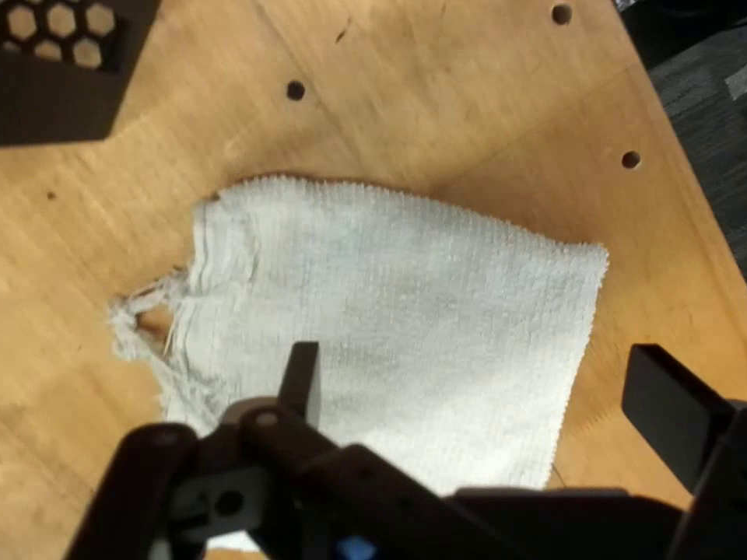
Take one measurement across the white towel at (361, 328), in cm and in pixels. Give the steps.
Actual size ≈ 22.8 cm
Edges: (162, 279), (572, 380)
Apparent size = √((572 − 162)² + (380 − 279)²) = 422 px
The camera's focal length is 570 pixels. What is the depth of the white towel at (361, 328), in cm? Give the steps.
Distance = focal length × actual size / apparent size = 570 × 22.8 / 422 = 30.8 cm
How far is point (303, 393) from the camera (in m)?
0.127
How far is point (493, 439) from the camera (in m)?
0.328
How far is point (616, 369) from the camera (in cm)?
32.7
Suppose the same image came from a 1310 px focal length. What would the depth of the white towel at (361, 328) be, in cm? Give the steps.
Distance = focal length × actual size / apparent size = 1310 × 22.8 / 422 = 70.8 cm
